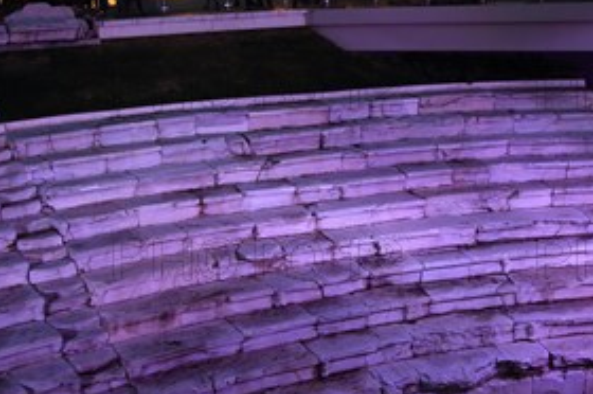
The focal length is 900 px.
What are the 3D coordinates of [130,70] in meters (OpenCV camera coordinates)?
(-2.72, -2.06, 14.66)

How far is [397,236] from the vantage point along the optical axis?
11688 millimetres

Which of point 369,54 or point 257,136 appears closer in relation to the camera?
point 257,136

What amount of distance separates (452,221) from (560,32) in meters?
4.24

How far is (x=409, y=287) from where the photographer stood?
11.2 metres

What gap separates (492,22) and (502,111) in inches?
60.3

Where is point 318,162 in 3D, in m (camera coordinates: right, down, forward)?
(0.32, -0.50, 12.83)

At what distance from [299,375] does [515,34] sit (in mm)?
7480

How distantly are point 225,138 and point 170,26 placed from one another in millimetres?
4003

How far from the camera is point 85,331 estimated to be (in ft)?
31.8

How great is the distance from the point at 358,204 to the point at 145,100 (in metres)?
3.96

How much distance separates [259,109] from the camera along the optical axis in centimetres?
1382

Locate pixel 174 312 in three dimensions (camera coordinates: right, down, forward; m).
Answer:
(-1.37, 1.29, 10.22)

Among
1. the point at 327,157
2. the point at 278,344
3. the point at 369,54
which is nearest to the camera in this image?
the point at 278,344

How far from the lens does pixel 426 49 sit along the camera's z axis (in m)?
15.4

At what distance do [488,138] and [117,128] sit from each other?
5539mm

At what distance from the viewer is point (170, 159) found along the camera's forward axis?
1262cm

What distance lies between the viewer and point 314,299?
1084cm

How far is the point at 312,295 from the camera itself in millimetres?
10831

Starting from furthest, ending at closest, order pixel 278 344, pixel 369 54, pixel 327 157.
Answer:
pixel 369 54 > pixel 327 157 > pixel 278 344

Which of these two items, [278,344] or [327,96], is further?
[327,96]

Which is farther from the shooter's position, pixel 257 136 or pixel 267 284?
pixel 257 136

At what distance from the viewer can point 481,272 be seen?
11568 mm
